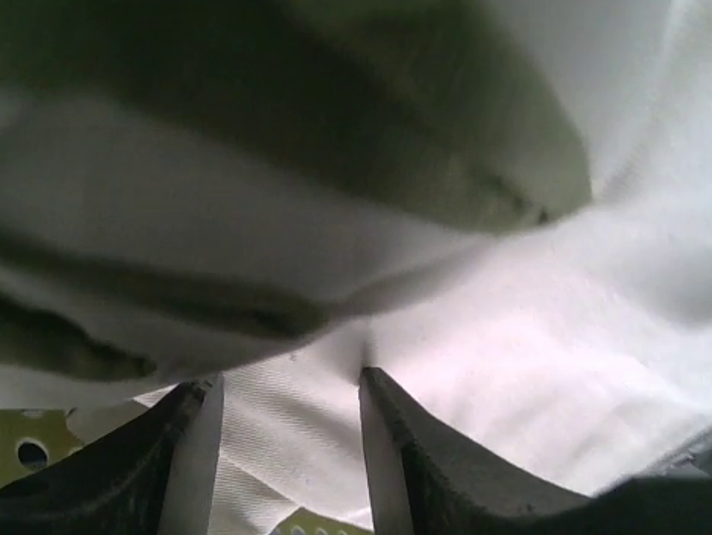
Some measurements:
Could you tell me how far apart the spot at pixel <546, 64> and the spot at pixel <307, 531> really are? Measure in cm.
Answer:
17.3 centimeters
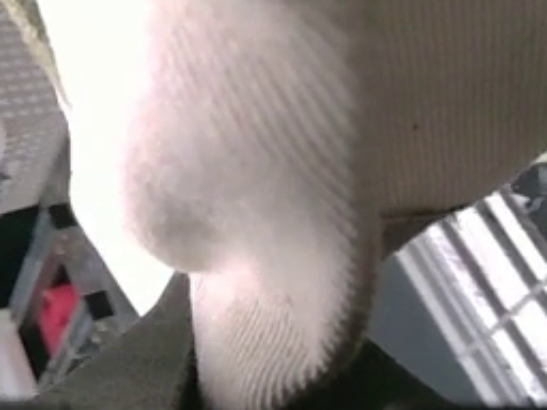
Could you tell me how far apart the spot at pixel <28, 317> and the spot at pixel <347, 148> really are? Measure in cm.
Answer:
108.6 centimeters
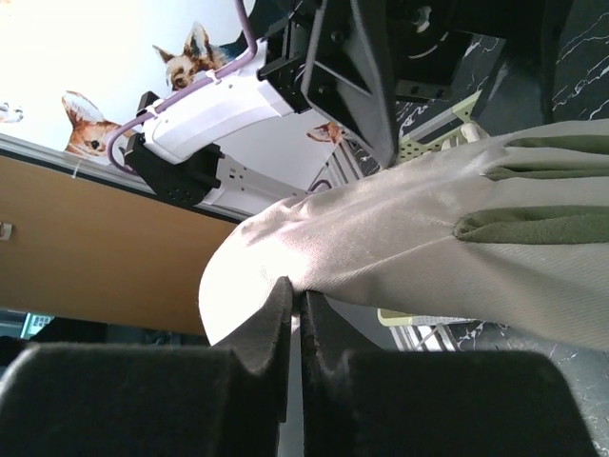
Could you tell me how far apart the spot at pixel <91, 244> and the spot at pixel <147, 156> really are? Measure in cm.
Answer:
83.3 centimeters
